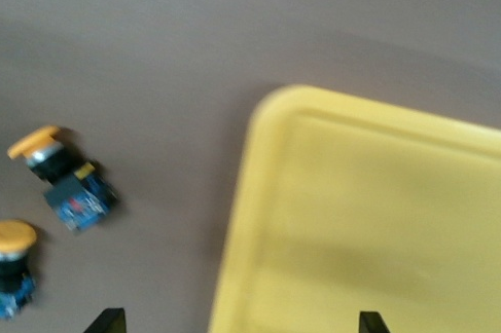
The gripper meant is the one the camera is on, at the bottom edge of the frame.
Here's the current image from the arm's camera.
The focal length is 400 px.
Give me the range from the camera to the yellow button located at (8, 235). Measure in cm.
31.3 centimetres
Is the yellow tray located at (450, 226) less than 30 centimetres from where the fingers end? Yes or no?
yes
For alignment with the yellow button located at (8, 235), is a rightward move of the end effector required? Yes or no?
no
